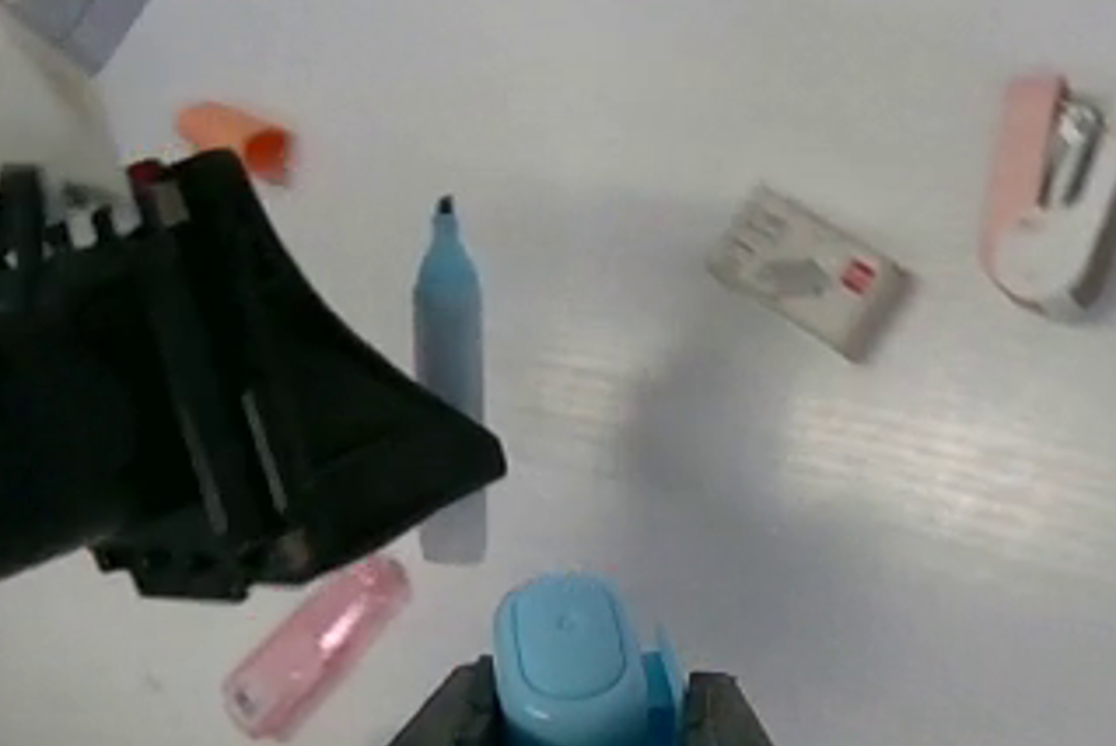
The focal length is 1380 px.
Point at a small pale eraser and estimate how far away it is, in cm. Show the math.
Location: (785, 257)
Endpoints: (731, 225), (884, 317)
Size in the image = √((884 - 731)² + (317 - 225)²) = 179 px
Real size ≈ 5.6 cm
Depth = focal length × real size / size in the image = 1380 × 5.6 / 179 = 43.2 cm
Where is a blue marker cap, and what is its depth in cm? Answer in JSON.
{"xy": [592, 702], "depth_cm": 12.6}
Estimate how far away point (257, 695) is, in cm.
49.7
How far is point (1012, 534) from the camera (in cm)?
39.9
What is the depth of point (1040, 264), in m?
0.38
